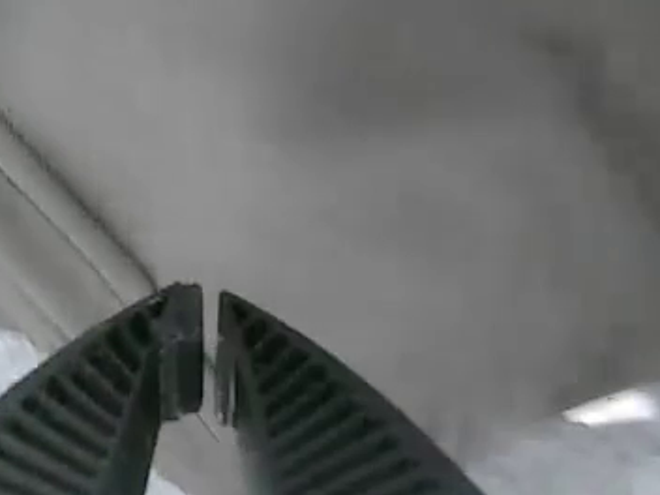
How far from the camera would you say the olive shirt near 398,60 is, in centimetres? 18cm
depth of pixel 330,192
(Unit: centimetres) 19cm
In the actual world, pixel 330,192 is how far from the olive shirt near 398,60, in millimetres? 32mm
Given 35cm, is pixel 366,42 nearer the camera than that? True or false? True
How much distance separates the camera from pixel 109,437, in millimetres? 99mm
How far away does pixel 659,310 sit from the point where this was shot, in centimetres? 20cm
